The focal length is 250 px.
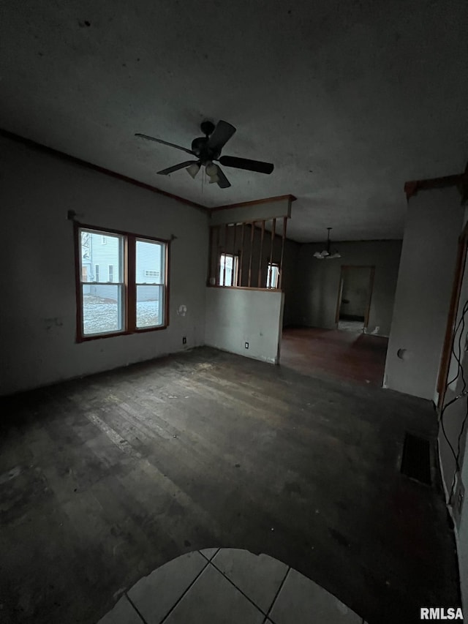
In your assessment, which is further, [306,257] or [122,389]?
[306,257]

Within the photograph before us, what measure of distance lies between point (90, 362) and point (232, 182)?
3.31 metres

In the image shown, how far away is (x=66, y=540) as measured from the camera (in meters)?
1.34

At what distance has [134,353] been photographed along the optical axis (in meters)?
4.08

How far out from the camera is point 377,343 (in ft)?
20.7

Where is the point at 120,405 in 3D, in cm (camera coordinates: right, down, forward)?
(-128, 105, 277)

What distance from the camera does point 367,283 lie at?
1062cm

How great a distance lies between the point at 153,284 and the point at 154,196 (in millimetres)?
1450

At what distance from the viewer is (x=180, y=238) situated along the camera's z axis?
14.9ft

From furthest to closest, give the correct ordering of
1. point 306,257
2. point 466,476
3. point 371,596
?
point 306,257 → point 466,476 → point 371,596

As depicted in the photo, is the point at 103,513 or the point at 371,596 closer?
the point at 371,596

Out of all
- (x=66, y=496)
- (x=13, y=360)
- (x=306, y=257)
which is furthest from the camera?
(x=306, y=257)

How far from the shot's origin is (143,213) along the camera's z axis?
3928mm

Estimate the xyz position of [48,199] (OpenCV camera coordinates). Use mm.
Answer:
(-2219, -1348, 2947)

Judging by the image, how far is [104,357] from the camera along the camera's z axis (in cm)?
370

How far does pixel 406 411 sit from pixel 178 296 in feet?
12.7

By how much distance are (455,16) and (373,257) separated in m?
6.84

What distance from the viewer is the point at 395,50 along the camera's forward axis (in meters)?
1.44

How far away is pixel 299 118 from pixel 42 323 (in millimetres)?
3559

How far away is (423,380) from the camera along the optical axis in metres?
3.29

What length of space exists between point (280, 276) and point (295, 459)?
294 cm

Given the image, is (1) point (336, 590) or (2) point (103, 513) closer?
(1) point (336, 590)

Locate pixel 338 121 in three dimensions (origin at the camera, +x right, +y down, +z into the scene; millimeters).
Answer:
(891, -1632, 2105)
